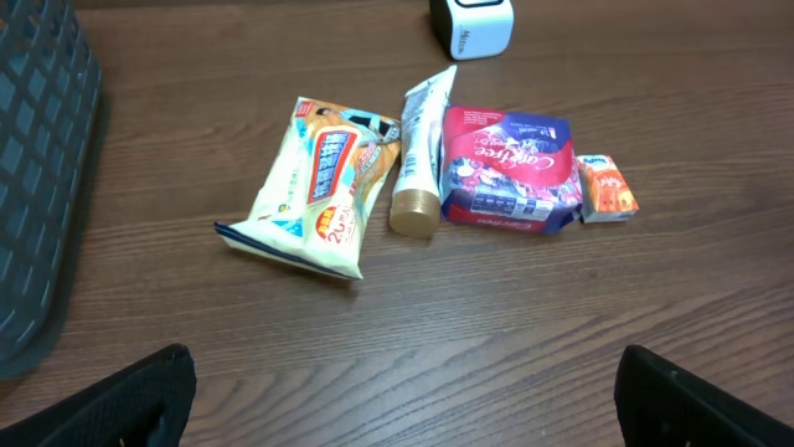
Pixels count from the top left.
For the TCP to reach the grey basket at 51,73, what translation is needed in the TCP frame? (in metres)

0.286 m to the left; 0.039 m up; 0.279 m forward

How much more must the gripper move forward for its fingers to be level with the yellow packet at 302,229? (in metres)

about 0.246 m

Which direction and how far sideways to align the fingertips with the yellow packet at 302,229? (in metres)

0.084 m to the left

